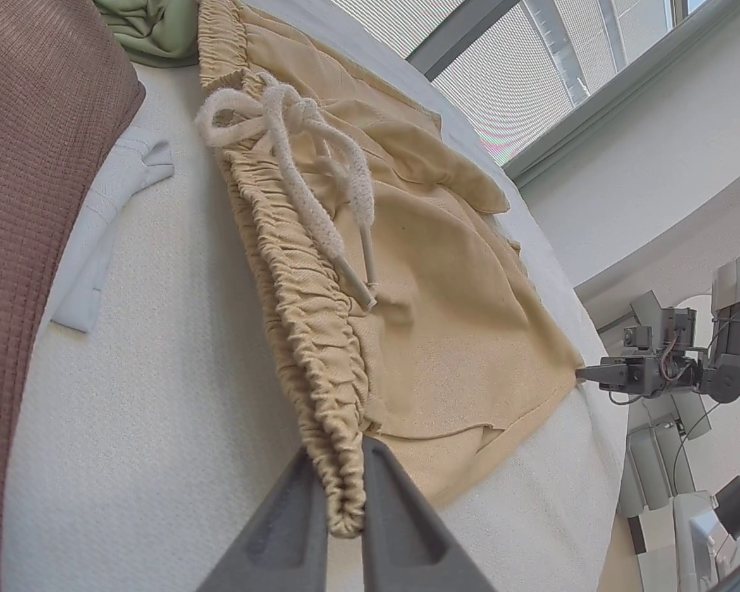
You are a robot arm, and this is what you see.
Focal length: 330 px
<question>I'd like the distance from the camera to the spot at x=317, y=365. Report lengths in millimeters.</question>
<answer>roughly 80 mm</answer>
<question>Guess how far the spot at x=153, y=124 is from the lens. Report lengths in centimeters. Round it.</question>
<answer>roughly 12 cm</answer>
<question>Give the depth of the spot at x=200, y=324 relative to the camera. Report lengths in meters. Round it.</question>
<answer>roughly 0.10 m</answer>
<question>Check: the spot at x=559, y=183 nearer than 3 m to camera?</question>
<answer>yes</answer>
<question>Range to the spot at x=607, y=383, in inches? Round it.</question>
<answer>roughly 15 in</answer>
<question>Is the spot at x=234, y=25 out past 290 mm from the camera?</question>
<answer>no</answer>
